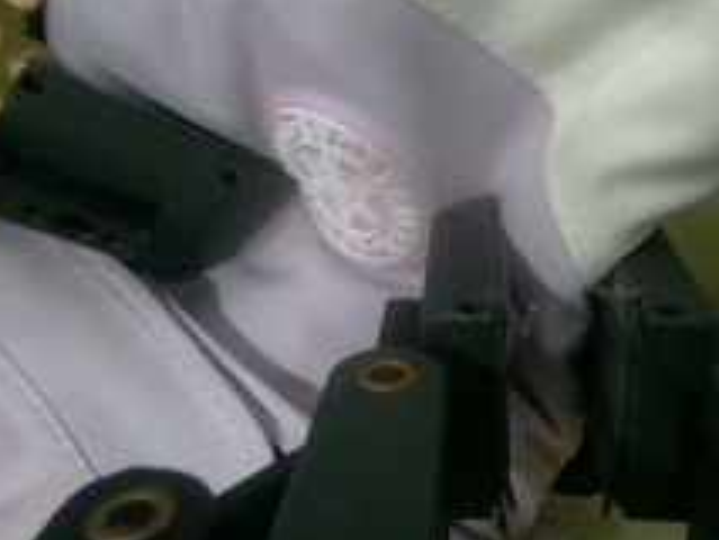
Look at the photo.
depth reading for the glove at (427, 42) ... 7.8 cm.
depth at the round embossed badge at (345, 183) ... 9.2 cm.
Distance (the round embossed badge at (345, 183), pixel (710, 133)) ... 4.3 cm.
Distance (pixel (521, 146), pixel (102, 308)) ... 5.7 cm.
